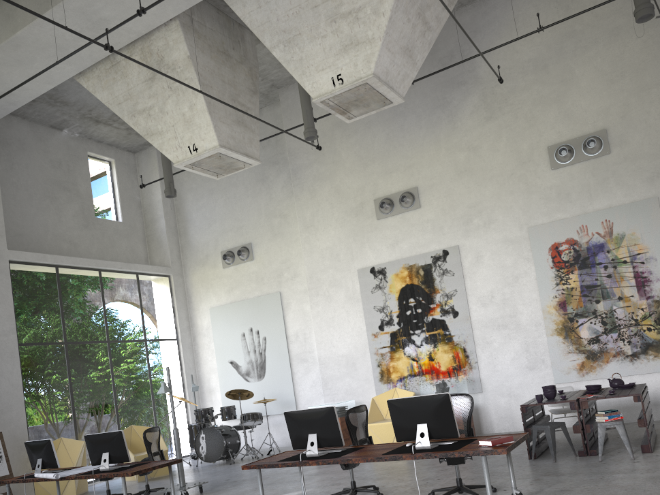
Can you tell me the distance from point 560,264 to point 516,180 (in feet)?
6.07

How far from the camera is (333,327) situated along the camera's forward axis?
13581 millimetres

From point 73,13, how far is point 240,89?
300 centimetres

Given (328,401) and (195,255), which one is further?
(195,255)

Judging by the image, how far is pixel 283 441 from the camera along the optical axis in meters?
14.5

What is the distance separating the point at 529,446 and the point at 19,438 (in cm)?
960

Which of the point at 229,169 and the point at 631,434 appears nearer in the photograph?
the point at 631,434

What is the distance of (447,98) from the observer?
1281 cm

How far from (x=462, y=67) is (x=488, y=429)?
7.32 m

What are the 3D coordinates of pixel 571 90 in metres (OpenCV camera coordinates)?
(4.47, -2.86, 11.58)

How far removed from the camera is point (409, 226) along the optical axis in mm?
12915

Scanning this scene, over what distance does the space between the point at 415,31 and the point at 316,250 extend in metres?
5.64

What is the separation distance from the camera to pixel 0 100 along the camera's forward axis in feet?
39.9

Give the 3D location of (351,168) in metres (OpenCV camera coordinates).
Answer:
(0.49, -1.74, 13.79)

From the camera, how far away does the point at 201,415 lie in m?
13.3

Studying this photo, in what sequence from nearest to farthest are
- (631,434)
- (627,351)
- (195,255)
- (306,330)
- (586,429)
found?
(586,429)
(631,434)
(627,351)
(306,330)
(195,255)

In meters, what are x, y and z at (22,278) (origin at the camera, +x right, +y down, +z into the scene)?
(-15.77, 1.62, 30.85)

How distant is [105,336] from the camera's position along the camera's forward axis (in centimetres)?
3186

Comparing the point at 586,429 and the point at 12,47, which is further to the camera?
the point at 12,47

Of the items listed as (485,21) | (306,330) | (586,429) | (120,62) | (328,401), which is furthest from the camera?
(306,330)

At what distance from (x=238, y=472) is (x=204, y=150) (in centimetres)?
605

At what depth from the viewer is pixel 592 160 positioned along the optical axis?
1123cm

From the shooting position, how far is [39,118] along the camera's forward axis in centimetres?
1466
